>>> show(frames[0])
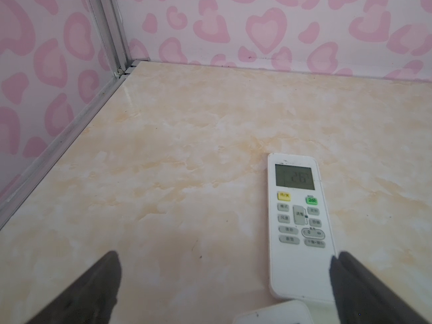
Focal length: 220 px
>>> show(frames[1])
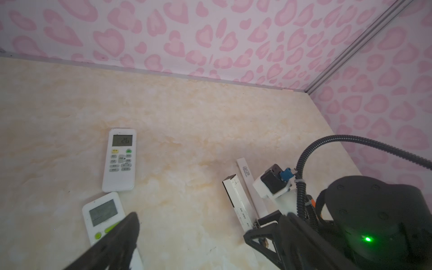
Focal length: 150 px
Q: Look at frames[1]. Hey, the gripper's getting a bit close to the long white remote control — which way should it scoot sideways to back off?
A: Right
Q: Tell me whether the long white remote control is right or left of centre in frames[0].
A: Right
